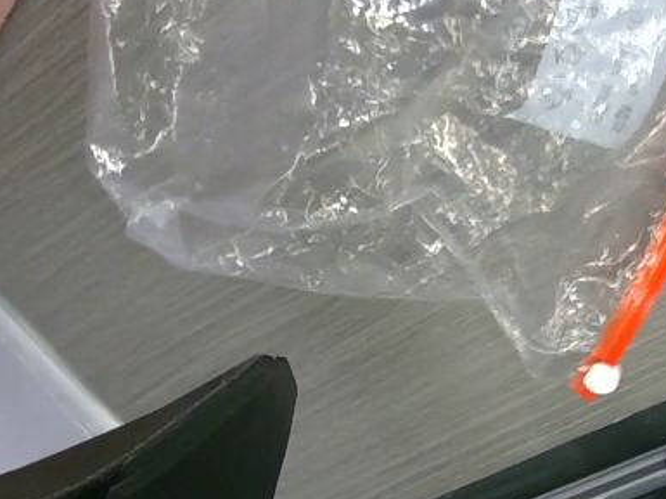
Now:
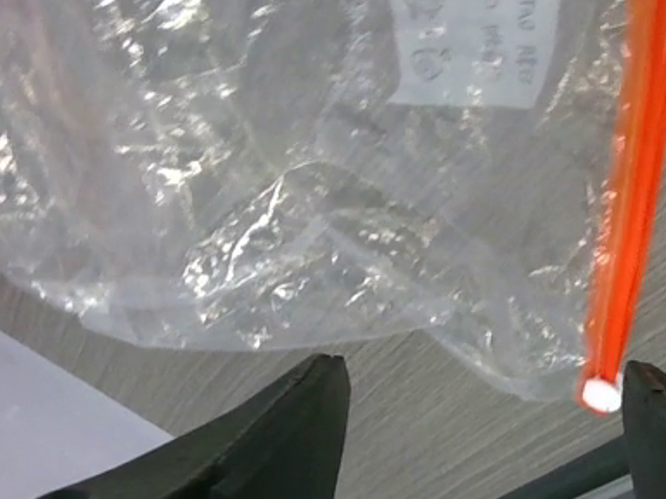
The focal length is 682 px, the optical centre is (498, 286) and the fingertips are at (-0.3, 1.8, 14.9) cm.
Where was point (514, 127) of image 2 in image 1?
[595, 159]
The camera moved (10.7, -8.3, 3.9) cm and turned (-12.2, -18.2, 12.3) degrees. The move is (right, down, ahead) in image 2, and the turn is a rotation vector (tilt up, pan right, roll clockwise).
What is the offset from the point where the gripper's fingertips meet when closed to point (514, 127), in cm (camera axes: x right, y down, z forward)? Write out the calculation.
Match in image 1: (595, 159)
Lens distortion: small
Without the rotation = (595, 159) rotated by (12.2, 18.2, -12.3) degrees = (797, -69)
Shift in x = 797 − 514 = 283 px
Pixels from centre = 797 − 498 = 299 px
Depth = (focal length × move right − pixels from centre × move ahead) / shift = (682 × 10.7 − 299 × 3.9) / 283 = (7297.4 − 1166.1) / 283 = 6131.3 / 283 = 21.7 cm
Right of the camera = (x − centre x) × depth / focal length = (514 − 498) × 21.7 / 682 = 0.5 cm
Down from the camera = (y − centre y) × depth / focal length = (127 − 286) × 21.7 / 682 = -5.1 cm
From the fingertips = (right, down, depth) − fingertips = (0.5, -5.1, 21.7) − (-0.3, 1.8, 14.9) = (0.8, -6.9, 6.8) cm
Between the fingers? no
